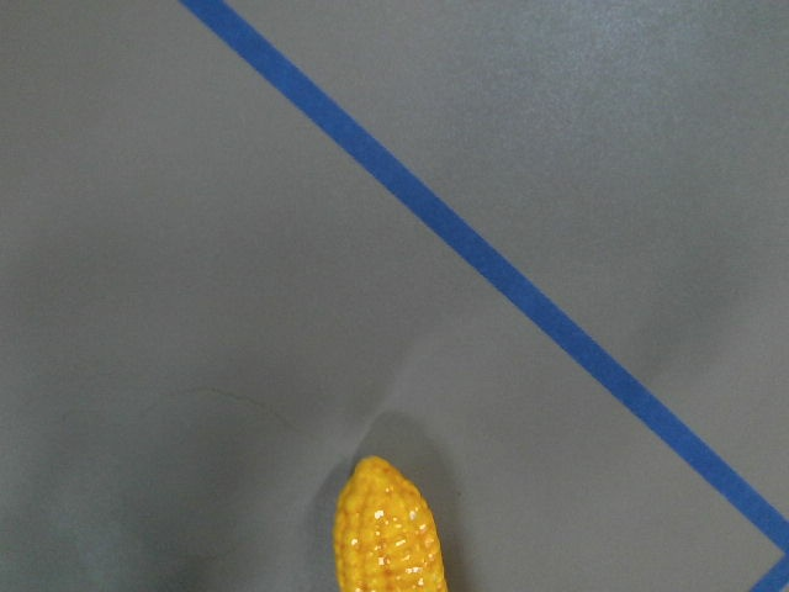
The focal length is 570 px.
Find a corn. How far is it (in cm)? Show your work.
Location: (387, 549)
Edge pixels: (335, 524), (434, 524)
Apparent size = 434 - 335 = 99 px
True size ≈ 3.2 cm
Depth = focal length · true size / apparent size = 570 · 3.2 / 99 = 18.4 cm
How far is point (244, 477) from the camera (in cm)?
20.9
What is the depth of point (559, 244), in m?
0.20
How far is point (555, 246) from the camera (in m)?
0.20
